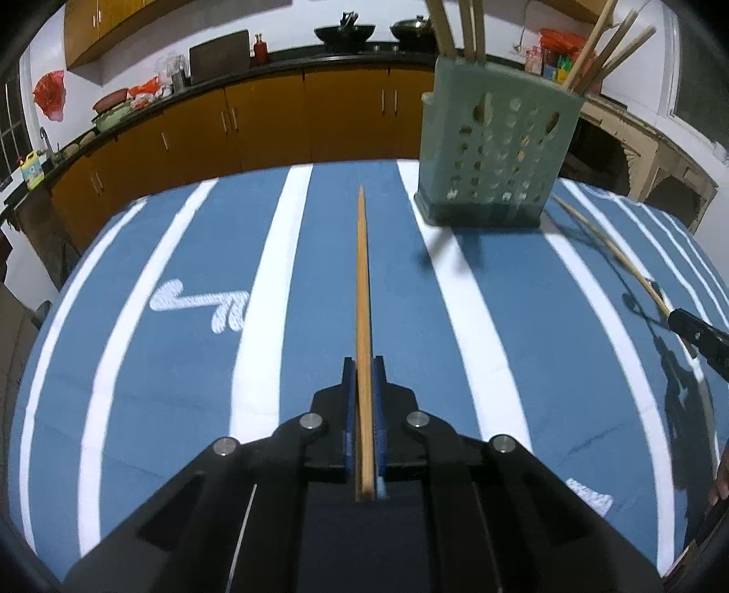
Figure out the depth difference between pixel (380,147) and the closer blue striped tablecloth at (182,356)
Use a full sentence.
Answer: How much farther pixel (380,147) is than the blue striped tablecloth at (182,356) from the camera: 109.3 cm.
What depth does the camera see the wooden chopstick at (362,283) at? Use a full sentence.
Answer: Measured from the camera, the wooden chopstick at (362,283) is 16.3 cm away.
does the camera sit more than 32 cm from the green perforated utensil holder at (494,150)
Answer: Nope.
